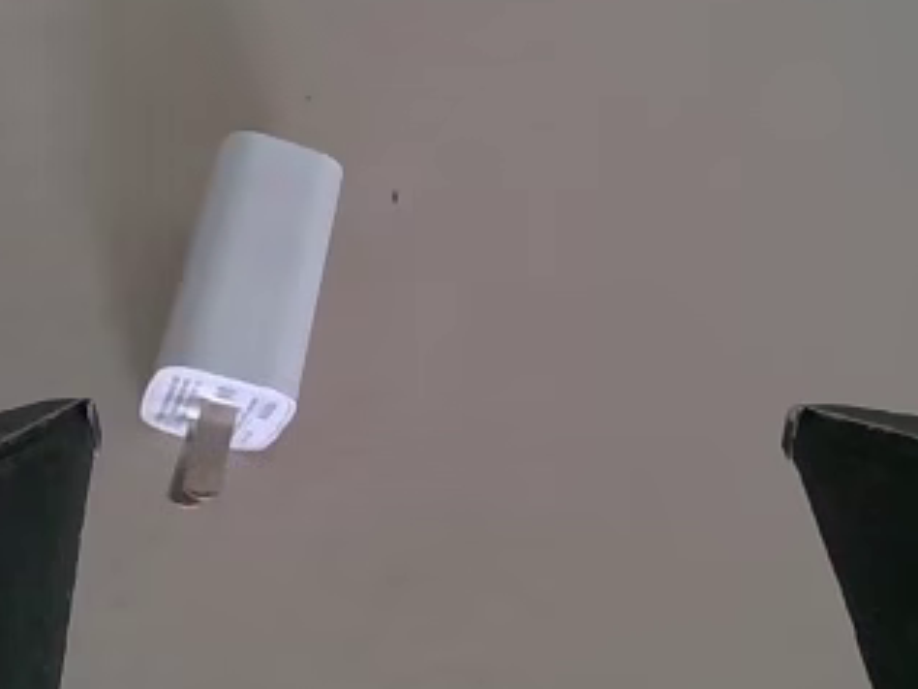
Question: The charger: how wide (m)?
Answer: 0.024m

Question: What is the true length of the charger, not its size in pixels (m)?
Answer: 0.068m

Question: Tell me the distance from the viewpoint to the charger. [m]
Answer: 0.195m

